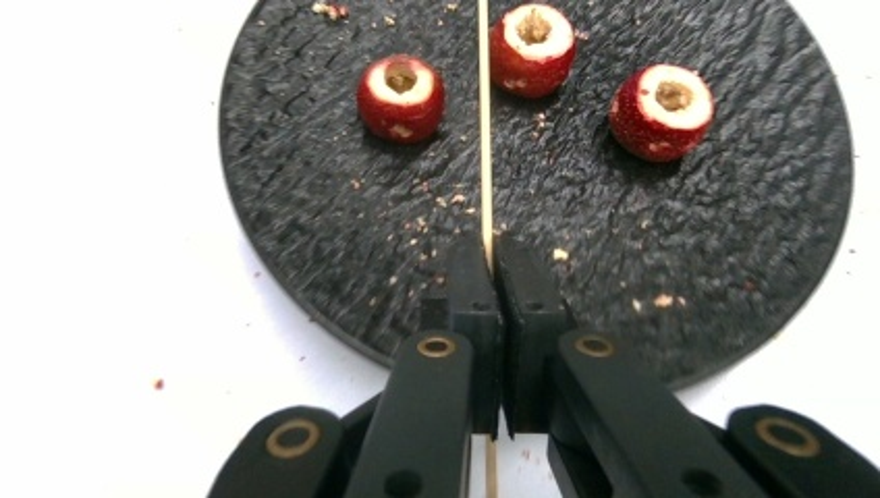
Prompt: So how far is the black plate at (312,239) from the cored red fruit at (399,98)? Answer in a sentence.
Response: That's roughly 5 cm.

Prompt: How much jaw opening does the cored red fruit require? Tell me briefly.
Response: The cored red fruit: about 3 cm.

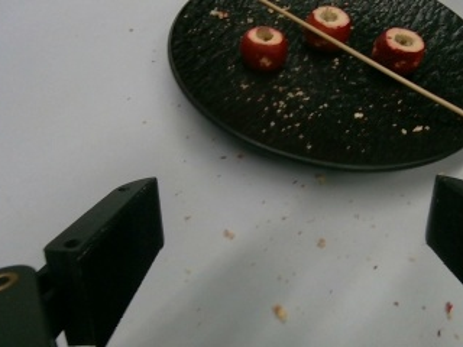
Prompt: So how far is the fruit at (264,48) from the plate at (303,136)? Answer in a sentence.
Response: That's roughly 7 cm.

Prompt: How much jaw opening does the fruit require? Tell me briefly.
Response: The fruit: about 3 cm.

